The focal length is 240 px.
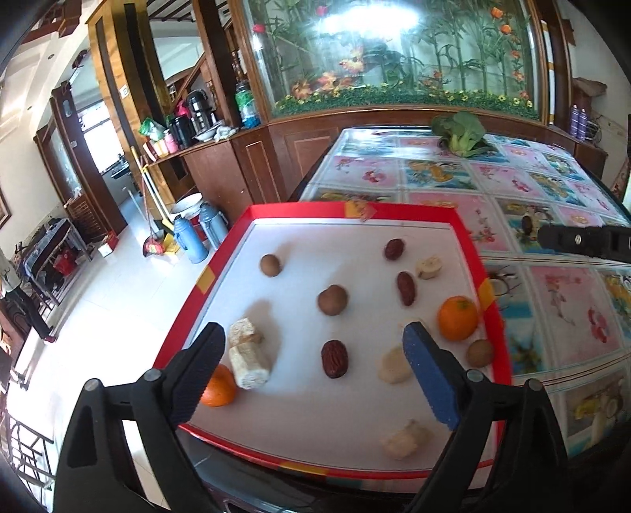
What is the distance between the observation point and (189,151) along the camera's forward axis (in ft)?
4.241

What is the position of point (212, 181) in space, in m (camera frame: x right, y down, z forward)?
(-0.659, -0.518, 1.440)

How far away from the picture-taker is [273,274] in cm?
23.0

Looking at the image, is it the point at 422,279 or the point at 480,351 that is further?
the point at 422,279

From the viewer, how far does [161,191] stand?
1.641m

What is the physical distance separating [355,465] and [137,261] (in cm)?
237.6

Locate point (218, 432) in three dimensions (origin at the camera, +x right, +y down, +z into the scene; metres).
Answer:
(-0.067, 0.124, 0.132)

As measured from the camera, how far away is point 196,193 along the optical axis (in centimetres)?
177.7

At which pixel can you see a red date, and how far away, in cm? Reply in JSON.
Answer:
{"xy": [334, 358], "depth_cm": 15.4}

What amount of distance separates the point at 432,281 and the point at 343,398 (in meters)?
0.129

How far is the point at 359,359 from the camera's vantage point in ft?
0.532

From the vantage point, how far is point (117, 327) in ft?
4.106

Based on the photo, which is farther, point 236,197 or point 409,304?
point 236,197

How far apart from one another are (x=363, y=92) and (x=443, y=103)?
449 mm

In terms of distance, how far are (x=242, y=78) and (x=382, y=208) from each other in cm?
143.7

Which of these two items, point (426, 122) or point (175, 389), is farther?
point (426, 122)

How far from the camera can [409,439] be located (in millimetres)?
99

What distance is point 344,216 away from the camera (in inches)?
11.08

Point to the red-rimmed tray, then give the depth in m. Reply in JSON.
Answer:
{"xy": [462, 234], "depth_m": 0.221}
